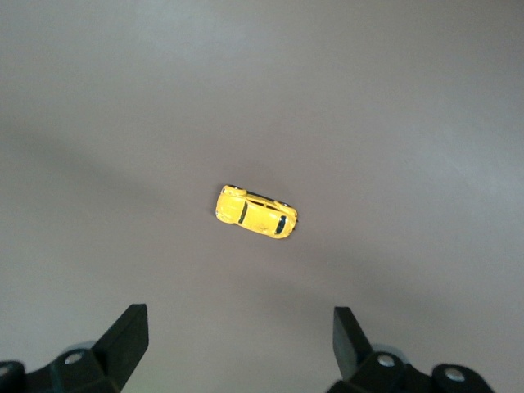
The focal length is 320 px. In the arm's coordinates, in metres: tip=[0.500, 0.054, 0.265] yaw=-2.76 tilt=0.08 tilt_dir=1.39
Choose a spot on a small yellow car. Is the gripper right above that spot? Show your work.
Small yellow car: at (270, 217)
Spot straight below the gripper: (261, 212)
Gap right in the picture ≈ 0.012 m
Gap up in the picture ≈ -0.006 m
Picture right, in the arm's axes = (cos(yaw), sin(yaw)) = (cos(-2.76), sin(-2.76)) = (-0.928, -0.372)
Picture up, in the arm's axes = (-sin(yaw), cos(yaw)) = (0.372, -0.928)
Move = gap right * picture right + gap up * picture up = 0.012 * (-0.928, -0.372) + (-0.006) * (0.372, -0.928) = (-0.013, 0.001) m
Goal = tip + move = (0.500, 0.054) + (-0.013, 0.001) = (0.487, 0.055) m
Length of the move = sqrt((-0.013)^2 + 0.001^2) = 0.013 m
Lined up (within 0.02 m)? 0.013 < 0.02, so yes
